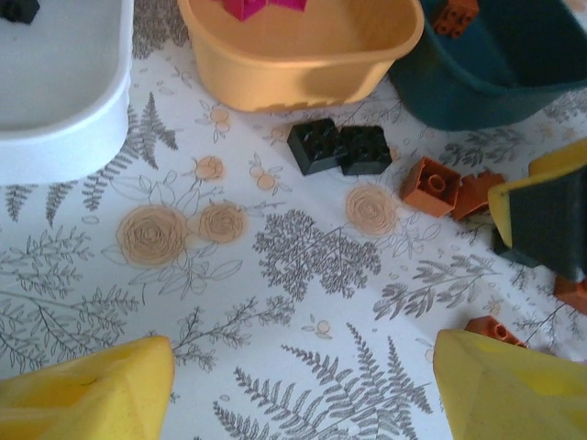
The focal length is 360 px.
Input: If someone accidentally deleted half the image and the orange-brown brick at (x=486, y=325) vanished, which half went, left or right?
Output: right
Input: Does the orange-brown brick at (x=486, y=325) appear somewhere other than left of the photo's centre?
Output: yes
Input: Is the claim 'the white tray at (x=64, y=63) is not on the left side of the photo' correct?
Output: no
